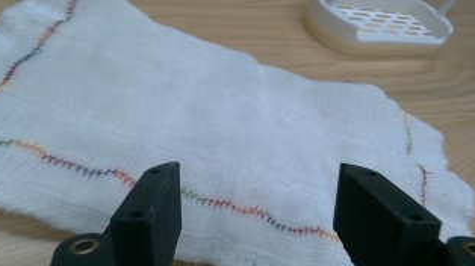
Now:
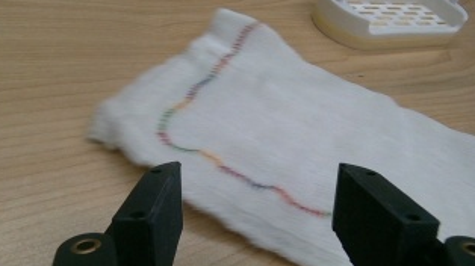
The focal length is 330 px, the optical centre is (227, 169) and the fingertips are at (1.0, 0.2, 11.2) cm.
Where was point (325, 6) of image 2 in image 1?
[315, 9]
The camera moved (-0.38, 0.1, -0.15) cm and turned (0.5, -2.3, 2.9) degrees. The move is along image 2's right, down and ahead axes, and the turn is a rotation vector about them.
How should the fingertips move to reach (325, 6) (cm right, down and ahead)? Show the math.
Match in image 1: (315, 9)
Lens distortion: small
With the camera's turn undone = (315, 9) rotated by (-0.5, 2.3, -2.9) degrees = (321, 6)
Parallax in x = 321 - 325 = -4 px, too small to triangulate
Depth by eye ≈ 26.6 cm
Right of the camera ≈ 8.0 cm
Down from the camera ≈ -13.3 cm
From the fingertips = (right, down, depth) - fingertips = (8.0, -13.3, 26.6) - (1.0, 0.2, 11.2) = (7.0, -13.5, 15.4) cm
Is that point where the fingertips would close? no
